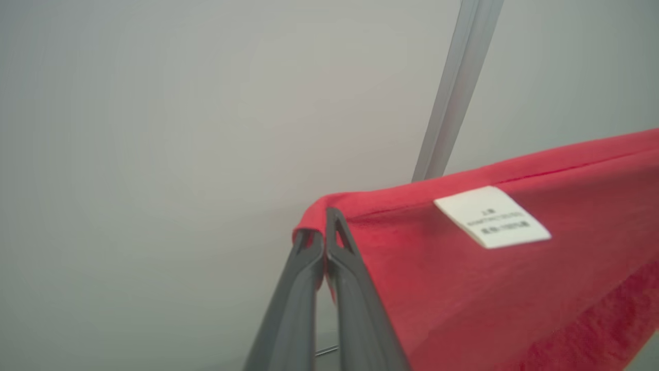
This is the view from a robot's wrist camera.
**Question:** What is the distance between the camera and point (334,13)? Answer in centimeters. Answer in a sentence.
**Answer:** Looking through the camera, point (334,13) is about 25.4 cm away.

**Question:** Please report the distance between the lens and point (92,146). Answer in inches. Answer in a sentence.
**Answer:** The range from the camera to point (92,146) is 9.6 in.

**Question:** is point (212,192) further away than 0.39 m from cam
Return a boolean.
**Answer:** false

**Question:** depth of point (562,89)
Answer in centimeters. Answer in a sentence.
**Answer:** In this image, the depth of point (562,89) is roughly 41.6 cm.

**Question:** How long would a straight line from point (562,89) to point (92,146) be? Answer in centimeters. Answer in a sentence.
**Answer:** The estimated distance from point (92,146) to point (562,89) is 66.4 cm.

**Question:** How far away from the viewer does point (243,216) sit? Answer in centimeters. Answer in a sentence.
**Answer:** The depth of point (243,216) is 34.2 cm.

